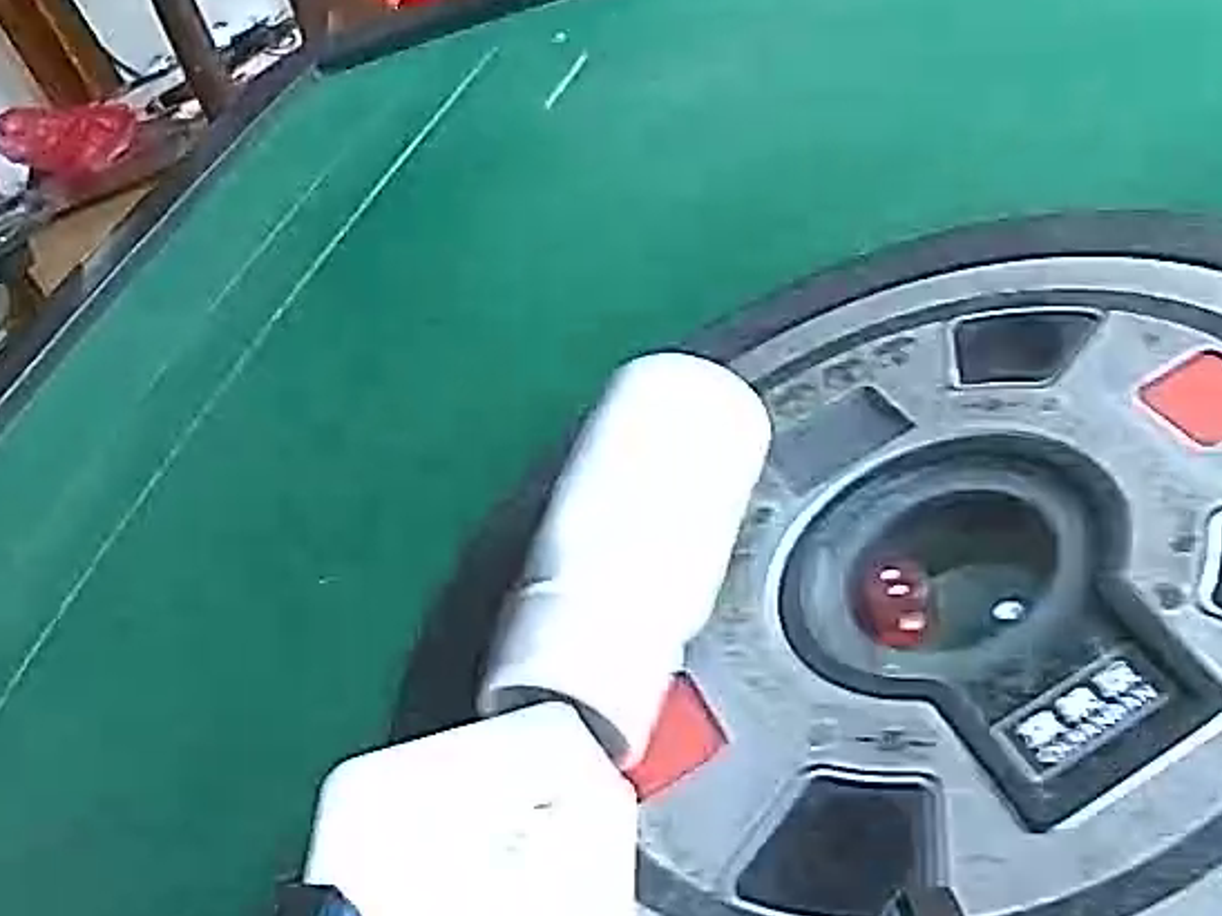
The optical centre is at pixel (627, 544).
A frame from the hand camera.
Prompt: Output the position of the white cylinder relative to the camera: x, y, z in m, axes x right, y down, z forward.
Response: (0.005, -0.005, 0.243)

